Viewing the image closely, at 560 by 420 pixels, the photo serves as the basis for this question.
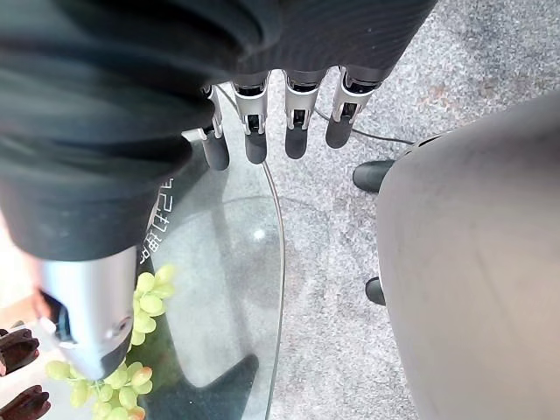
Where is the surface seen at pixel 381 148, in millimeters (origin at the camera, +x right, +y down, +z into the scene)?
(248, -165, 608)

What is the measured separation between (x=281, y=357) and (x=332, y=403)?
0.18 m

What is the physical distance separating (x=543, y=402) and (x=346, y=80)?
0.12 m

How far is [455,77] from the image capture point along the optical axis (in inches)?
21.60

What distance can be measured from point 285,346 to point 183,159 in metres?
0.79

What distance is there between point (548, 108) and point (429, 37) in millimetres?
582

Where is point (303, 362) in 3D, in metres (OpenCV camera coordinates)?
(0.098, 0.375, 0.757)

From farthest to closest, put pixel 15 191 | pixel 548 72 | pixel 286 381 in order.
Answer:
pixel 286 381
pixel 548 72
pixel 15 191

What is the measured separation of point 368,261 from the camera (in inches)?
25.84

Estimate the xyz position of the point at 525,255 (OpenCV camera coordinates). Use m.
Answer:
(0.093, 0.011, 0.100)

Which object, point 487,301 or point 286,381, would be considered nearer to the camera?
point 487,301

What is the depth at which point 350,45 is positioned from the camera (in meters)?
0.07

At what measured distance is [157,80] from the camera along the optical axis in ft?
0.14

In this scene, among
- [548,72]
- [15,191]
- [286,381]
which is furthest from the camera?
[286,381]

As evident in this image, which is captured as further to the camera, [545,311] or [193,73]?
[545,311]

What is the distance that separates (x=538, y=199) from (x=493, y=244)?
21 millimetres

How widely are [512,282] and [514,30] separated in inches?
26.25

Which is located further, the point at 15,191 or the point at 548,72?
the point at 548,72

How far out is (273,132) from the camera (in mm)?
675

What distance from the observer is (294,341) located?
2.480ft

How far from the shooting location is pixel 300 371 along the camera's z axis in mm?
763

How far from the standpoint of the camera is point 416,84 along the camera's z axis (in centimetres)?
57.1

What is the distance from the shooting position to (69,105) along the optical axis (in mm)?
36
